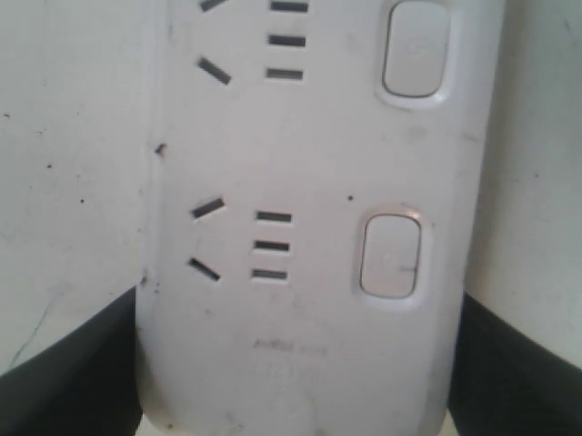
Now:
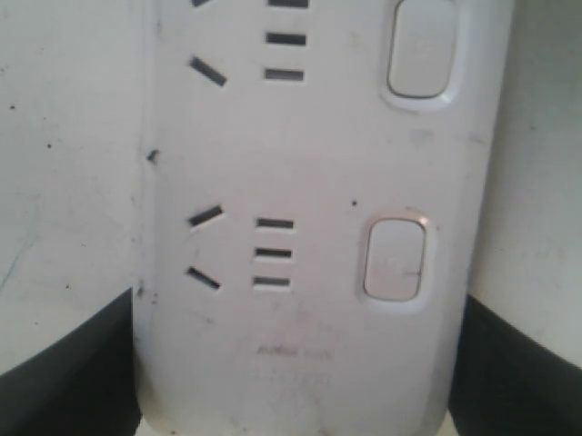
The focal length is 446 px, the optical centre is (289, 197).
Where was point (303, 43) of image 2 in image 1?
moved
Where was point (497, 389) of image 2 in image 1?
on the gripper
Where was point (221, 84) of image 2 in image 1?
moved
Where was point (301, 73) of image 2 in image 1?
moved
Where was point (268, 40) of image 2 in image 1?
moved
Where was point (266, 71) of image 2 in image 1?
moved
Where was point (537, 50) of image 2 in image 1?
[524, 124]
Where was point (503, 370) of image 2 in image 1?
on the gripper
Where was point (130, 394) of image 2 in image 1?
on the gripper
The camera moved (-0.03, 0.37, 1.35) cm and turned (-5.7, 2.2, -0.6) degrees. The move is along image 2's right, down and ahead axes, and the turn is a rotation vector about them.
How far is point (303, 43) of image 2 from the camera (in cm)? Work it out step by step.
Match in image 1: it moved, so can't triangulate
Depth by eye: about 7.8 cm
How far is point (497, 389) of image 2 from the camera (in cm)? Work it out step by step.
Match in image 1: it moves with the camera, so can't triangulate
Depth by eye: about 8.5 cm
